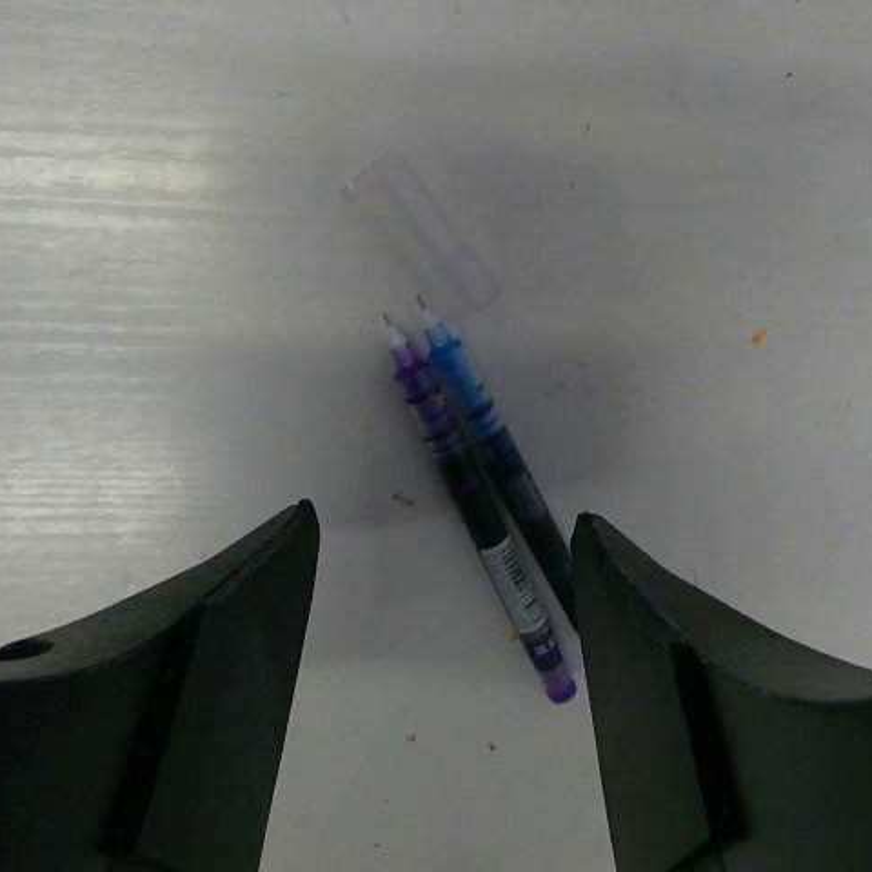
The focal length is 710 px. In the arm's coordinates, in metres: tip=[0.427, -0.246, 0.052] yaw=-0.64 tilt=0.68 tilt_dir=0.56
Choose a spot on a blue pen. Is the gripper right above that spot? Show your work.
Blue pen: pixel (465, 389)
Spot straight below the gripper: (411, 473)
Error right in the image ≈ 0.013 m
Error up in the image ≈ 0.023 m
Image right, in the arm's axes = (cos(yaw), sin(yaw)) = (cos(-0.64), sin(-0.64)) = (0.802, -0.597)
Image up, in the arm's axes = (-sin(yaw), cos(yaw)) = (0.597, 0.802)
Move = error right * image right + error up * image up = 0.013 * (0.802, -0.597) + 0.023 * (0.597, 0.802) = (0.024, 0.011) m
New position = tip + move = (0.427, -0.246) + (0.024, 0.011) = (0.451, -0.235) m
Length of the move = sqrt(0.024^2 + 0.011^2) = 0.026 m
Lined up (within 0.02 m)? 0.026 >= 0.02, so no
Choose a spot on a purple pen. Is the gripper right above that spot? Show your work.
Purple pen: pixel (469, 491)
Spot straight below the gripper: (411, 473)
Error right in the image ≈ 0.014 m
Error up in the image ≈ -0.003 m
Image right, in the arm's axes = (cos(yaw), sin(yaw)) = (cos(-0.64), sin(-0.64)) = (0.802, -0.597)
Image up, in the arm's axes = (-sin(yaw), cos(yaw)) = (0.597, 0.802)
Move = error right * image right + error up * image up = 0.014 * (0.802, -0.597) + (-0.003) * (0.597, 0.802) = (0.009, -0.011) m
New position = tip + move = (0.427, -0.246) + (0.009, -0.011) = (0.436, -0.257) m
Length of the move = sqrt(0.009^2 + (-0.011)^2) = 0.014 m
Lined up (within 0.02 m)? 0.014 < 0.02, so yes
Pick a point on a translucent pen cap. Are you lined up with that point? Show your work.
Translucent pen cap: pixel (389, 191)
Spot straight below the gripper: (411, 473)
Error right in the image ≈ -0.004 m
Error up in the image ≈ 0.069 m
Image right, in the arm's axes = (cos(yaw), sin(yaw)) = (cos(-0.64), sin(-0.64)) = (0.802, -0.597)
Image up, in the arm's axes = (-sin(yaw), cos(yaw)) = (0.597, 0.802)
Move = error right * image right + error up * image up = -0.004 * (0.802, -0.597) + 0.069 * (0.597, 0.802) = (0.038, 0.058) m
New position = tip + move = (0.427, -0.246) + (0.038, 0.058) = (0.465, -0.188) m
Length of the move = sqrt(0.038^2 + 0.058^2) = 0.069 m
Lined up (within 0.02 m)? 0.069 >= 0.02, so no
